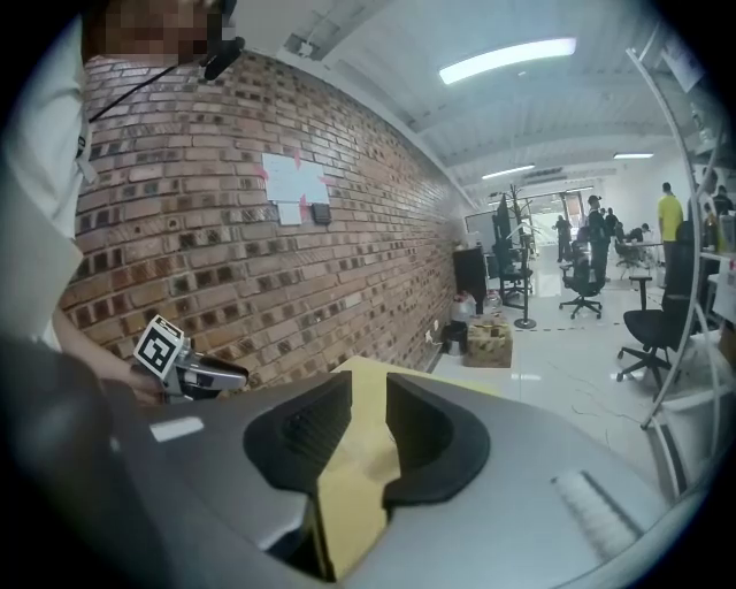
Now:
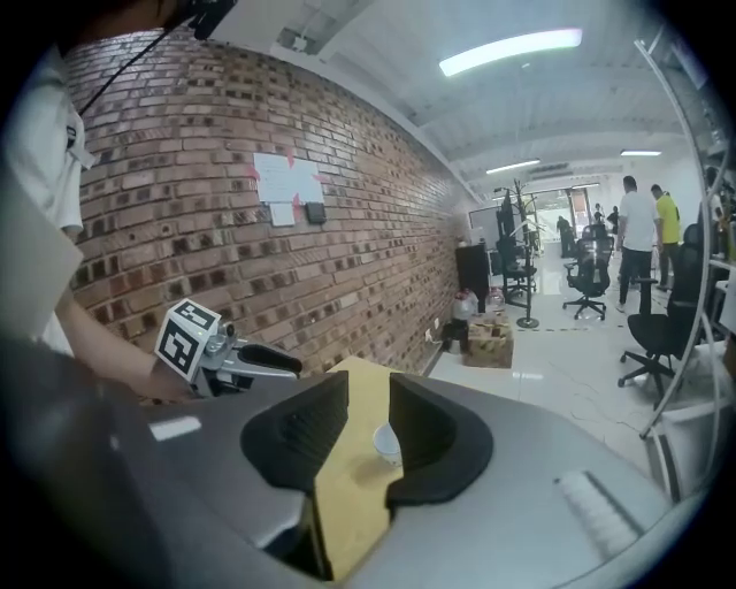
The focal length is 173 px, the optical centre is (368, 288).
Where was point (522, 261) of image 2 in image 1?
[518, 264]
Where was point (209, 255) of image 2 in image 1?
[217, 252]
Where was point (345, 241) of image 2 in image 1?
[349, 241]
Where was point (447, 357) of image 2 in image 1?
[447, 358]
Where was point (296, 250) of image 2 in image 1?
[302, 249]
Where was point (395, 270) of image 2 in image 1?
[396, 272]
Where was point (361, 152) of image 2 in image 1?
[364, 156]
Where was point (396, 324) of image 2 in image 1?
[397, 325]
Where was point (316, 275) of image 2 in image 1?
[322, 274]
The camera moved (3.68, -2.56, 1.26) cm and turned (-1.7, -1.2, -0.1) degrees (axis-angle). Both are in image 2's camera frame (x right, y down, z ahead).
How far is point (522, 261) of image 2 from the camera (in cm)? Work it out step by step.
Same point in image 1: (518, 264)
Lens distortion: too large to triangulate
Depth by eye: about 221.0 cm
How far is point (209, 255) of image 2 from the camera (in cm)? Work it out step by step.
Same point in image 1: (217, 252)
Lens distortion: too large to triangulate
Depth by eye: about 42.2 cm
